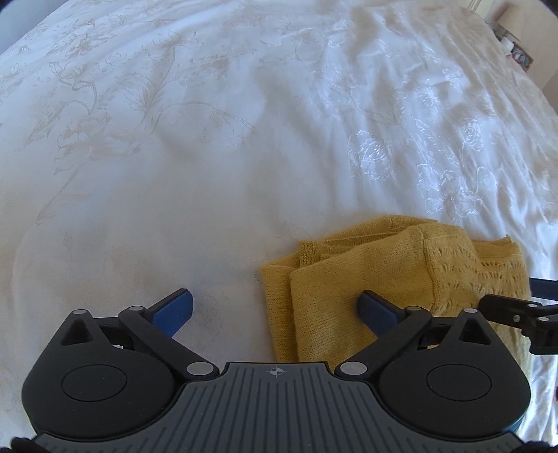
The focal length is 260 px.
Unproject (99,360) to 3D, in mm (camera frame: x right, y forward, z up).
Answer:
(-50, 54, -36)

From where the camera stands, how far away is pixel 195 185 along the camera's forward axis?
0.17m

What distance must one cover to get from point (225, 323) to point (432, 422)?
123 mm

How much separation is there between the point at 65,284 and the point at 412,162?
29.2 centimetres

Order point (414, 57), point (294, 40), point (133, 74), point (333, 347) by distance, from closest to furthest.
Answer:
point (333, 347) → point (133, 74) → point (294, 40) → point (414, 57)

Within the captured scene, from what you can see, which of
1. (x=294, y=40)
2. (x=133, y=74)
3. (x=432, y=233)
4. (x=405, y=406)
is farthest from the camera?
(x=294, y=40)

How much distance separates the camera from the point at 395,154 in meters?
0.20

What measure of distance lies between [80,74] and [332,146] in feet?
1.02

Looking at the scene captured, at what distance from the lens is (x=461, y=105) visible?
10.22 inches

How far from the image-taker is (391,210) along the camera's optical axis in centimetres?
18.0

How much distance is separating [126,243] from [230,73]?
18.6 centimetres

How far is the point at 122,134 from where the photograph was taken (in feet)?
0.59

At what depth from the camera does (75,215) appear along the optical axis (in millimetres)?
151

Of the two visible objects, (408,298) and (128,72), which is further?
(128,72)

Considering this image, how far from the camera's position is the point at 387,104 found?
227 mm

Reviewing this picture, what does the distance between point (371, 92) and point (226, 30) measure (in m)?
0.20

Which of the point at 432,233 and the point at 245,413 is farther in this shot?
the point at 432,233

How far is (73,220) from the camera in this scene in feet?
0.49

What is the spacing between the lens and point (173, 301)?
4.49 inches

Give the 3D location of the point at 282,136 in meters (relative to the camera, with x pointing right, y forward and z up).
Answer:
(0.006, 0.196, 0.076)

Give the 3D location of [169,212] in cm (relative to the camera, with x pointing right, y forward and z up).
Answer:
(-7.1, 16.3, 1.3)

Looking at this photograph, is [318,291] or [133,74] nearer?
[318,291]

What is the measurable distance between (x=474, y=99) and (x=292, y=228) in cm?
39.4
